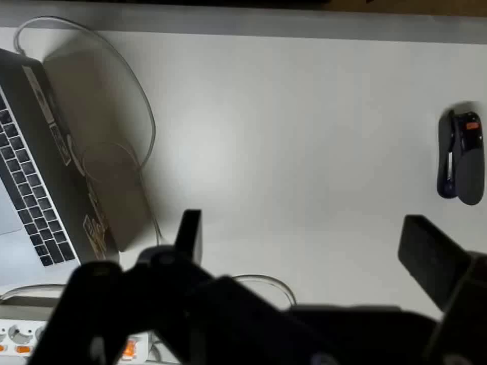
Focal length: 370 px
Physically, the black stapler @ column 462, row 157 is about twelve centimetres in length.
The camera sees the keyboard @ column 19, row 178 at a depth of fifty-four centimetres.
